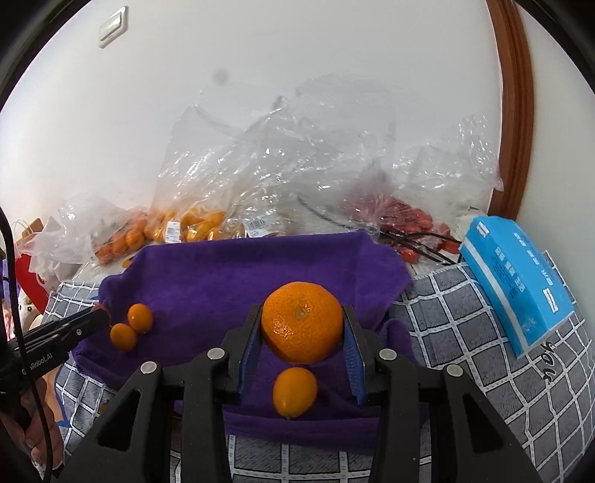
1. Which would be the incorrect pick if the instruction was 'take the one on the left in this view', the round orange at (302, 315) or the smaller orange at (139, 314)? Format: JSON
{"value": "the round orange"}
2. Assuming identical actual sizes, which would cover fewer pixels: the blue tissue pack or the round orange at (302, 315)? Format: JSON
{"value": "the blue tissue pack"}
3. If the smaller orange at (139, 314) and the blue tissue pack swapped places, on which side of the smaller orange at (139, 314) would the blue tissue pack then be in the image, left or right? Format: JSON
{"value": "left"}
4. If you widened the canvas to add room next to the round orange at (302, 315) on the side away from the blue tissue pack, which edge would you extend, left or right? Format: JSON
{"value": "left"}
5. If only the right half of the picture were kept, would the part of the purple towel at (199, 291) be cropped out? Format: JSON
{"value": "yes"}
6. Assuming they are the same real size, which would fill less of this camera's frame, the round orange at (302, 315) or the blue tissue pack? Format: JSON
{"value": "the blue tissue pack"}
